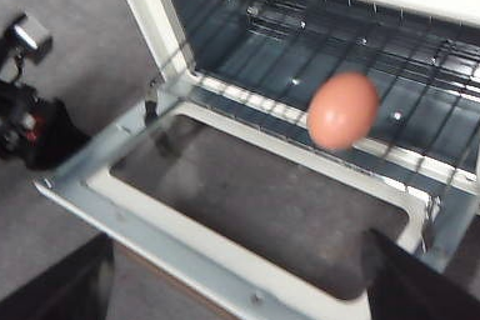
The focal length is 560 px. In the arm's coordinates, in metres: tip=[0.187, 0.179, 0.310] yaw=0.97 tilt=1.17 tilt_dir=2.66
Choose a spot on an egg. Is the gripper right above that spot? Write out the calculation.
Egg: at (341, 115)
Spot straight below the gripper: below the picture
Gap right in the picture ~ 0.025 m
Gap up in the picture ~ 0.197 m
Picture right, in the arm's axes = (cos(yaw), sin(yaw)) = (cos(0.97), sin(0.97)) = (0.565, 0.825)
Picture up, in the arm's axes = (-sin(yaw), cos(yaw)) = (-0.825, 0.565)
Move = gap right * picture right + gap up * picture up = 0.025 * (0.565, 0.825) + 0.197 * (-0.825, 0.565) = (-0.148, 0.132) m
Goal = tip + move = (0.187, 0.179) + (-0.148, 0.132) = (0.039, 0.311) m
Distance to move = sqrt((-0.148)**2 + 0.132**2) = 0.198 m
Lined up (within 0.02 m)? 0.198 >= 0.02, so no
